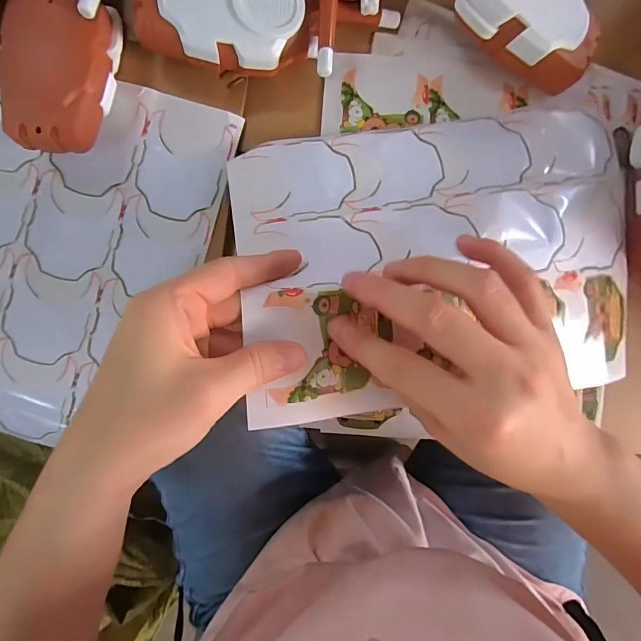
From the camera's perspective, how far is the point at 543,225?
0.257m

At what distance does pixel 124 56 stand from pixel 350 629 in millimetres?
370

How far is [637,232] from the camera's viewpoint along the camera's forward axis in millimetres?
282

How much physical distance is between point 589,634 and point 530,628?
0.214m

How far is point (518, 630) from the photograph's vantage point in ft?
0.676

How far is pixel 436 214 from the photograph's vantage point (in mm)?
253

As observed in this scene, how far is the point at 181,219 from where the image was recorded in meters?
0.269

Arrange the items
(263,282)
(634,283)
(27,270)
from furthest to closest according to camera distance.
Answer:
(634,283) → (27,270) → (263,282)

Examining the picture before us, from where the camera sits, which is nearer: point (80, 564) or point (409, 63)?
point (80, 564)

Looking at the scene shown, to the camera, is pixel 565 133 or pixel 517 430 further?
pixel 565 133

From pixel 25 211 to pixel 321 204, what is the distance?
20.3 cm

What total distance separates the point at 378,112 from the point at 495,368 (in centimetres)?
19.6

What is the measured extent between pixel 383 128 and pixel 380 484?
0.293 meters

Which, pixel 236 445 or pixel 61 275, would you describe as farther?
pixel 236 445

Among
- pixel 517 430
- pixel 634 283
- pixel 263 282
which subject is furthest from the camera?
pixel 634 283

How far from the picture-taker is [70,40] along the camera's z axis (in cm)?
23.0

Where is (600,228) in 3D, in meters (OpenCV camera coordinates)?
(0.182, -0.062, 0.275)

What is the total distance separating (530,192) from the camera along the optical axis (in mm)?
263

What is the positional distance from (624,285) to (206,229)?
290 millimetres

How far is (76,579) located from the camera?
19.1cm

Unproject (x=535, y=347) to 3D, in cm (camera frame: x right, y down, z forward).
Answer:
(9.3, 1.1, 18.4)

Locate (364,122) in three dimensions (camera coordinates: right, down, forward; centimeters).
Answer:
(2.9, -13.8, 27.6)

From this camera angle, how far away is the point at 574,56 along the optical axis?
0.862 ft
